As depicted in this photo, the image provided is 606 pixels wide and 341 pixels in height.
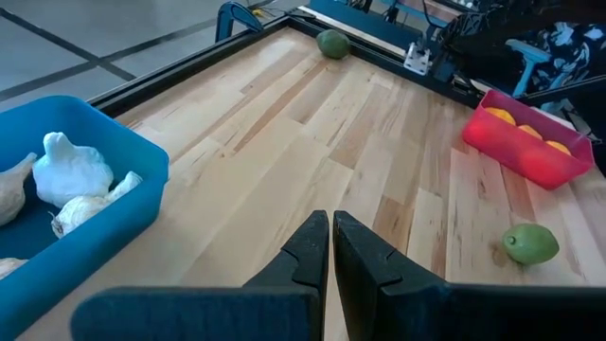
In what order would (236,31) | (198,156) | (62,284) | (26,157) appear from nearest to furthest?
(62,284) → (26,157) → (198,156) → (236,31)

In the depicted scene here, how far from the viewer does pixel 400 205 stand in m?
0.379

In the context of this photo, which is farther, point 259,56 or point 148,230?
point 259,56

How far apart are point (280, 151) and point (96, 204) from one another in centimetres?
21.3

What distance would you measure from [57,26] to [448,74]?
2.519 meters

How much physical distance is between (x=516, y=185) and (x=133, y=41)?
247.2 cm

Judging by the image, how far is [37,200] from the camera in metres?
0.253

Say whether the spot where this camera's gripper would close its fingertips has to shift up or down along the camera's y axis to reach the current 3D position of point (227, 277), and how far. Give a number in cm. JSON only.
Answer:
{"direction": "down", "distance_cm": 6.9}

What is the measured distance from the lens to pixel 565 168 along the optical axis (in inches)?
18.43

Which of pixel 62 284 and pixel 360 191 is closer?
pixel 62 284

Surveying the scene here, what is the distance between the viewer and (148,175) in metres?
0.261

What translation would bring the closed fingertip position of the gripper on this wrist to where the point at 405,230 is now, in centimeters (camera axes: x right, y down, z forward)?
(10.5, 4.7, 24.2)

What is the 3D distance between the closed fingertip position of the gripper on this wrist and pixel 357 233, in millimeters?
26

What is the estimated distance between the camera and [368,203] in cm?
36.6

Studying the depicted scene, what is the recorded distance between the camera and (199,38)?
245.8 centimetres

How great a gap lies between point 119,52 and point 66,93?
0.555 m

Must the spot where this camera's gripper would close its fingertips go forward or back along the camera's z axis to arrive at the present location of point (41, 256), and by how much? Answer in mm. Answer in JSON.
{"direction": "forward", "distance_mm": 62}

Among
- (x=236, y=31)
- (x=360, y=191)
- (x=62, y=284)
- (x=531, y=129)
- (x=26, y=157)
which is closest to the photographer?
(x=62, y=284)

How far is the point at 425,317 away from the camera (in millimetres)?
42

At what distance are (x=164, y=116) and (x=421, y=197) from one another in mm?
342

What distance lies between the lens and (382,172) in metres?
0.415

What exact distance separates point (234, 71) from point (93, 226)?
0.359 m

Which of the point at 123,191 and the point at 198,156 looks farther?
the point at 198,156

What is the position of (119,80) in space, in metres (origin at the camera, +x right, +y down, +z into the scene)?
(-1.098, -0.552, 1.803)

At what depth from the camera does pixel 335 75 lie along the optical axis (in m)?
0.586

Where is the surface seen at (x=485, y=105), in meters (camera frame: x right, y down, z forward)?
(0.342, -0.128, 0.577)

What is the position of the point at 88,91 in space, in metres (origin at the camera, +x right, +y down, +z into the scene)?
(-1.184, -0.447, 1.661)
